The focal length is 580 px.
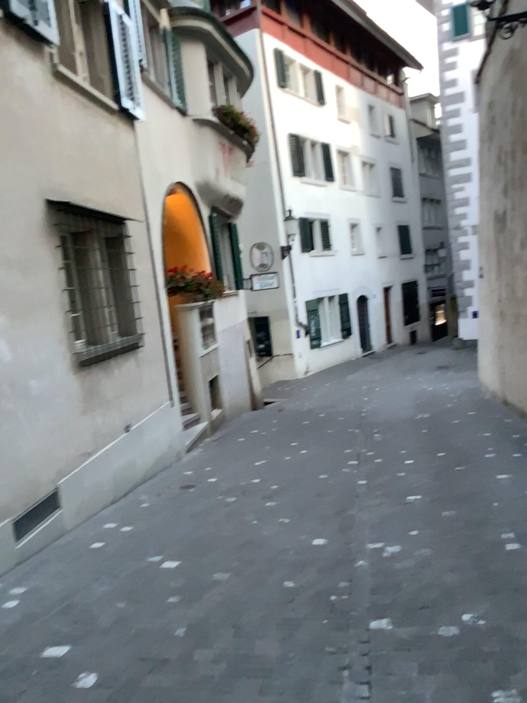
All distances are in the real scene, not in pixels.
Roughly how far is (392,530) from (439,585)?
1019 mm

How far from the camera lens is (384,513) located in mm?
4660

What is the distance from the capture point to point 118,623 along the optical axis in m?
3.06

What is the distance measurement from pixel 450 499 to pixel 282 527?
1401 millimetres

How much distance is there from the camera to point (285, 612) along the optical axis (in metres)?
3.09

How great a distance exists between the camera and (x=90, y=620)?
3.11m

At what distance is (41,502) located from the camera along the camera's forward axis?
4.59 metres

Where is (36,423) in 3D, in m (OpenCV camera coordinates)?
(-1.77, 0.62, 4.54)

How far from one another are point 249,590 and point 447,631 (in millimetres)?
1156

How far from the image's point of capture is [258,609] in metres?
3.13

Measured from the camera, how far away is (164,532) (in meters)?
4.55

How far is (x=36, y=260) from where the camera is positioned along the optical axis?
4.72 m

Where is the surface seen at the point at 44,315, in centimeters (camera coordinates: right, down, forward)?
(-180, -23, 480)

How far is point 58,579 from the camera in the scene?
3727 mm

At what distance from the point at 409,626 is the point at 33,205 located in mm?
4028

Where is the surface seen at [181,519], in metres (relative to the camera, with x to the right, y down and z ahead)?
(-0.68, 1.48, 4.89)
